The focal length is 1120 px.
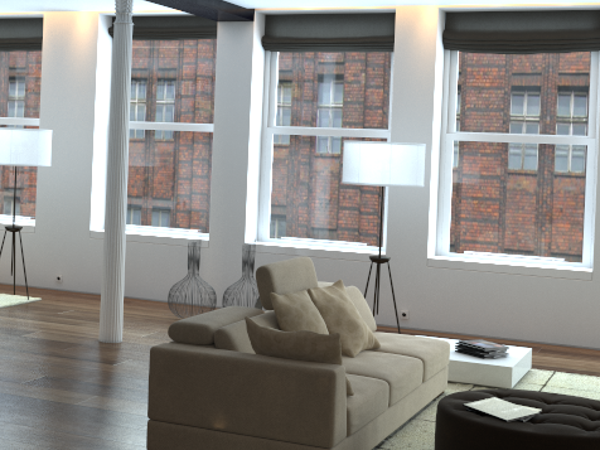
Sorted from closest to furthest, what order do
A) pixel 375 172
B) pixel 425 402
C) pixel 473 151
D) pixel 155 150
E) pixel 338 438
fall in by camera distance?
pixel 338 438 → pixel 425 402 → pixel 375 172 → pixel 473 151 → pixel 155 150

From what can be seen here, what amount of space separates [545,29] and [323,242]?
2939 millimetres

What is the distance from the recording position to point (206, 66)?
38.3ft

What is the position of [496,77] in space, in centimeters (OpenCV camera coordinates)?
(183, -139, 1068)

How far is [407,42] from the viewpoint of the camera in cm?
1056

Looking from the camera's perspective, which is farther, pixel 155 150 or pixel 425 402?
pixel 155 150

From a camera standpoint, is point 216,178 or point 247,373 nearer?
point 247,373

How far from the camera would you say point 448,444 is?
18.9 ft

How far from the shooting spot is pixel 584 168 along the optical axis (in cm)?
1042

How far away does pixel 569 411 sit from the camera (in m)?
5.95

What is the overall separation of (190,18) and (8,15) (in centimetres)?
218

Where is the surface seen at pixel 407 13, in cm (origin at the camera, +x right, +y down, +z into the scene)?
(101, -199, 1055)

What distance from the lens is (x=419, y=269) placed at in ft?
34.9

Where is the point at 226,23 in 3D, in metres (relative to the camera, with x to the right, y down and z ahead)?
(-0.74, -2.03, 11.17)

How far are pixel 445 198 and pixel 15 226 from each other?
4.28 meters

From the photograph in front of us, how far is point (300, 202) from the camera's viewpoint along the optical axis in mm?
11350

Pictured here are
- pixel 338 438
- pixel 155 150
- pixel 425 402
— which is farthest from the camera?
pixel 155 150

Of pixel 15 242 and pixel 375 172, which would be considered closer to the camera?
pixel 375 172

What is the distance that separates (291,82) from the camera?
11361mm

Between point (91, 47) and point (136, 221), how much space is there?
193 centimetres

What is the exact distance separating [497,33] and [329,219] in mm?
2424

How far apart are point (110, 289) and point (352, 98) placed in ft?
11.3

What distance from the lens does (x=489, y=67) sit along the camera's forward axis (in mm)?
10690
